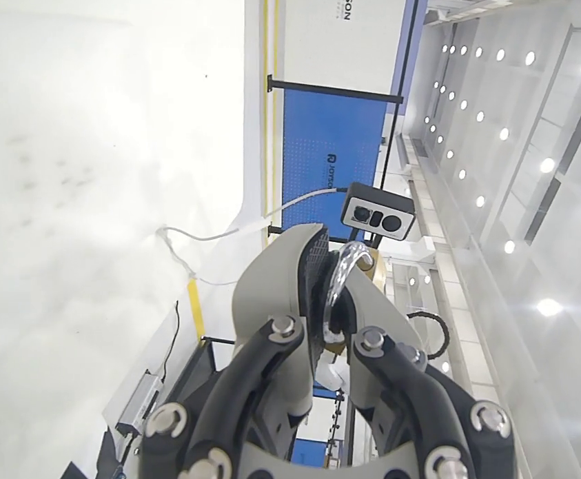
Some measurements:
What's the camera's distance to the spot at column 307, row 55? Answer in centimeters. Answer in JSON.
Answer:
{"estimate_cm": 277.5}
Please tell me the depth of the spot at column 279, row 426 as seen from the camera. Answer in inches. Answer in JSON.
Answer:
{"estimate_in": 3.5}
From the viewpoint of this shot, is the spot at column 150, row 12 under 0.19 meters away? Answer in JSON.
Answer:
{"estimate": false}
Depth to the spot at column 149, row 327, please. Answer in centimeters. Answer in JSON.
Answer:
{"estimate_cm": 43.6}
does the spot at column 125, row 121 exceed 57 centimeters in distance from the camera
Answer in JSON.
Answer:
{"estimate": false}
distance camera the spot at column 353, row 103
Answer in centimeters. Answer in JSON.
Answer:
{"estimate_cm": 287.3}
